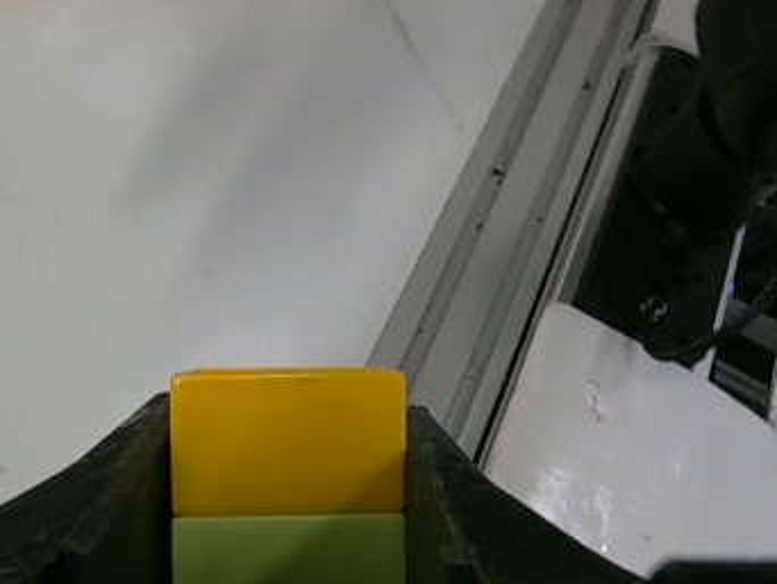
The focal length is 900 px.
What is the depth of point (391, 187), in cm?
45.0
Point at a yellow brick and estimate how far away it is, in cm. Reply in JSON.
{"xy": [264, 441], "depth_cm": 12.1}
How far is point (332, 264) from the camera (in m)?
0.423
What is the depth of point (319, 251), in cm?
42.4
